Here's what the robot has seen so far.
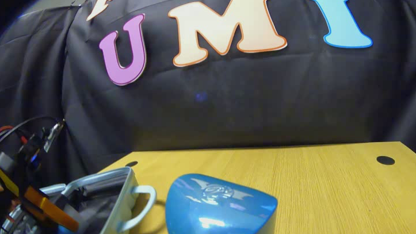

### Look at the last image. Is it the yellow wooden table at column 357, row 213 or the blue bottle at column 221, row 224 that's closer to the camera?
The blue bottle.

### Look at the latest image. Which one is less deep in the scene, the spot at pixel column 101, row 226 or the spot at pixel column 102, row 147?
The spot at pixel column 101, row 226.

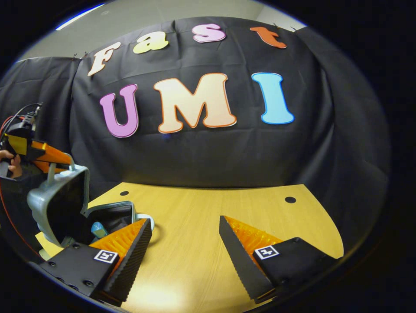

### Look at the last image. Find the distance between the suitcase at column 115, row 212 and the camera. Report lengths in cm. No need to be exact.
Approximately 44 cm.

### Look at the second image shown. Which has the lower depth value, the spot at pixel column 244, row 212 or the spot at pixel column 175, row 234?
The spot at pixel column 175, row 234.

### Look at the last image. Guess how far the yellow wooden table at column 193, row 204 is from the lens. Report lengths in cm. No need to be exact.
Approximately 60 cm.

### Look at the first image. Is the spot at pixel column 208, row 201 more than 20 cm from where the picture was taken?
No.

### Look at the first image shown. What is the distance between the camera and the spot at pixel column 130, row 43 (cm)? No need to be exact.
Approximately 69 cm.

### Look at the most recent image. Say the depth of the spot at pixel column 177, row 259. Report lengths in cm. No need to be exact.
Approximately 30 cm.

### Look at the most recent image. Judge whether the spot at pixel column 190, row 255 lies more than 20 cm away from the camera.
Yes.

